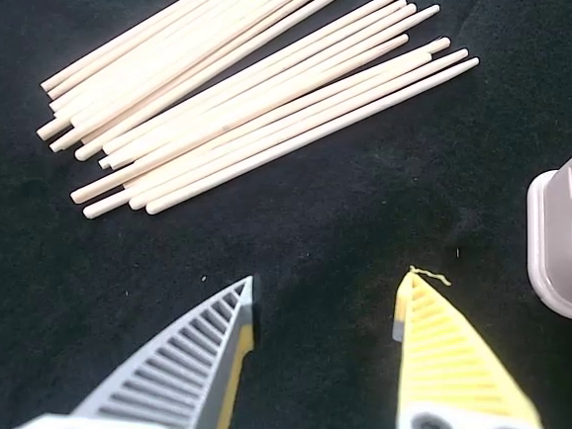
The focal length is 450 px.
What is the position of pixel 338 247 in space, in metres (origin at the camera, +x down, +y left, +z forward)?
(0.015, -0.023, 0.200)

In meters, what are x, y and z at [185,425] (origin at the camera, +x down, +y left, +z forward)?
(0.037, 0.017, 0.078)

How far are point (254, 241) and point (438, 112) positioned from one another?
11.6 centimetres

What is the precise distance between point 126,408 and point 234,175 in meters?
0.139

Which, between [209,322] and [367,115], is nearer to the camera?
[209,322]

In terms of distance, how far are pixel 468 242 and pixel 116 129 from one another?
6.74 inches

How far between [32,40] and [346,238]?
0.626 feet

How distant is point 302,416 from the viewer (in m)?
0.173

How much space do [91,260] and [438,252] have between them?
151mm

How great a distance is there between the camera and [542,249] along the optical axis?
0.198m

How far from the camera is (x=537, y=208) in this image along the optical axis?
20.8 centimetres

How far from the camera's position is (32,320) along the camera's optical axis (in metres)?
0.181

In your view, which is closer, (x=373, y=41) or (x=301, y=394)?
(x=301, y=394)

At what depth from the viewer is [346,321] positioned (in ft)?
0.617

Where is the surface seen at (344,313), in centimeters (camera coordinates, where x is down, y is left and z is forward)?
(4.2, -2.5, 18.9)

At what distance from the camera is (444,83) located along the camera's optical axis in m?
0.237

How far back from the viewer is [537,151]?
0.741ft

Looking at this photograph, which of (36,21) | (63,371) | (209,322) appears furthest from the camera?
(36,21)

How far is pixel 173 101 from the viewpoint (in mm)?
224

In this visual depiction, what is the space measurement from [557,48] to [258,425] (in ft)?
0.820

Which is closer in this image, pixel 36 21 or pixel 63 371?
pixel 63 371

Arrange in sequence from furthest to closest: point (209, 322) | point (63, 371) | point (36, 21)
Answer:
point (36, 21)
point (63, 371)
point (209, 322)

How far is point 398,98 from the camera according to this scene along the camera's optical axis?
23.0cm
